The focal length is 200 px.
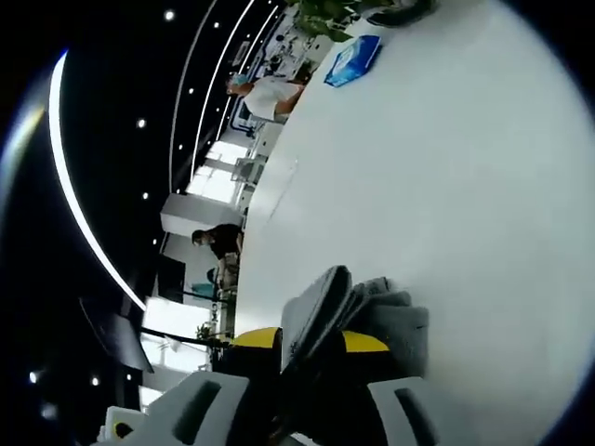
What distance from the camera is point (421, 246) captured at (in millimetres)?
131

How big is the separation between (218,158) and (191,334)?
4.514 metres

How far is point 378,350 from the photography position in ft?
0.253

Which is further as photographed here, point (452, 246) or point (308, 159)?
point (308, 159)

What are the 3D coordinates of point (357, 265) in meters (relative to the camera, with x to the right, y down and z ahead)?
(0.054, 0.028, 0.197)

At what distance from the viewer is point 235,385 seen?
5.1 cm

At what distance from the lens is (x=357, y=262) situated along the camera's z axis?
19.8 cm

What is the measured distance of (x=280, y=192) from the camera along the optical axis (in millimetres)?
592

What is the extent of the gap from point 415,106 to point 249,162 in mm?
2806

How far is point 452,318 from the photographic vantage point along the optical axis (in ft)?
0.300

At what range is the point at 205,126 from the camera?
4.201m

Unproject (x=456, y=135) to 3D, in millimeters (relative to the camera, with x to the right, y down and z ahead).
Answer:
(123, -83, 107)

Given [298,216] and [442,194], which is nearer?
[442,194]

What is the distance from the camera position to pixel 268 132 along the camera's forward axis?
2.392m

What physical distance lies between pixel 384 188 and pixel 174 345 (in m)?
1.095

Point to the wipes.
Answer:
[353, 58]

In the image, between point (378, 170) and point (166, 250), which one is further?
point (166, 250)

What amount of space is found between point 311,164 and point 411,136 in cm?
26.4
